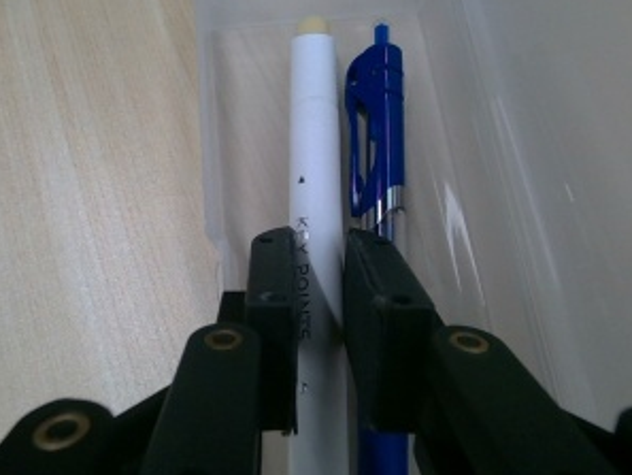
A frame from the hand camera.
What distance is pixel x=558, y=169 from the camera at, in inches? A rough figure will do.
~5 inches
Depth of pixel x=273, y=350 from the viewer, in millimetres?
~72 millimetres
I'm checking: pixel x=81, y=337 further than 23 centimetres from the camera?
No
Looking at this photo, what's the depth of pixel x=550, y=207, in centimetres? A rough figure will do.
~14 centimetres
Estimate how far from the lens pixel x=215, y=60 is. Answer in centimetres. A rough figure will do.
~14 centimetres
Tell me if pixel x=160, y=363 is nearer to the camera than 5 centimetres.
No
